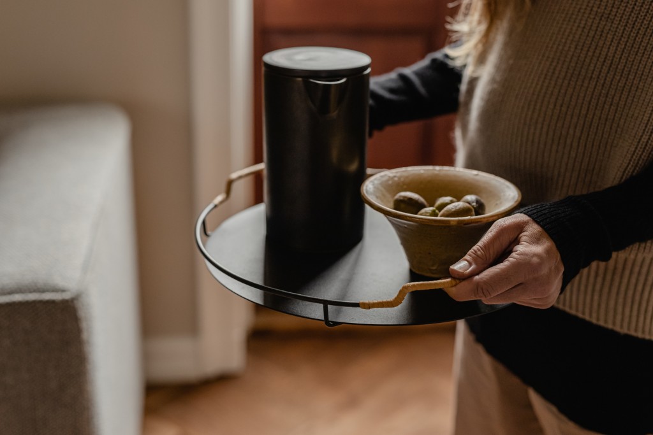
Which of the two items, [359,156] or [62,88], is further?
[62,88]

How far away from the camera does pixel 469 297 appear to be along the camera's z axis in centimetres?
54

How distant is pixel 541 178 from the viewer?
0.79 m

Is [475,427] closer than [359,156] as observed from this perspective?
No

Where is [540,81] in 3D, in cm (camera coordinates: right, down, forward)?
(24, -16, 77)

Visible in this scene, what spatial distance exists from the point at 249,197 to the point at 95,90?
493mm

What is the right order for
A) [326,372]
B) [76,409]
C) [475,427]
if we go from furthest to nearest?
[326,372] > [475,427] > [76,409]

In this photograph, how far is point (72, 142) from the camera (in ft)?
3.78

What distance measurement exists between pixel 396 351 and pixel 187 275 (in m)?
0.63

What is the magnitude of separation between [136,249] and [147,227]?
60mm

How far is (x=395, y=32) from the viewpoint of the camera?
1.76 metres

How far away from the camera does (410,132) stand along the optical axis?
1.87 metres

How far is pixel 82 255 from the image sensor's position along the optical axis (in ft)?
2.66

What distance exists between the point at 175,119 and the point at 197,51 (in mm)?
158

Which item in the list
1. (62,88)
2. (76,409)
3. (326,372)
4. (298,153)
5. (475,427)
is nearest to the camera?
(298,153)

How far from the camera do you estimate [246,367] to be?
1.79 meters

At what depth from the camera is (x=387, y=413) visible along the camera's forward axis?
5.37 feet

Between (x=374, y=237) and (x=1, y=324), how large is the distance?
416 mm

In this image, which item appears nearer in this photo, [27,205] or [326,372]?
[27,205]

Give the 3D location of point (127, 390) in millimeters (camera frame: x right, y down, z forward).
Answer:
(-369, 321, 1249)

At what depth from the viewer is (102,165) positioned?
1.08 meters

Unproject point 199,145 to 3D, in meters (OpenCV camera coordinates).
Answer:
(-0.28, -0.16, 1.49)

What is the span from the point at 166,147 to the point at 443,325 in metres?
0.96
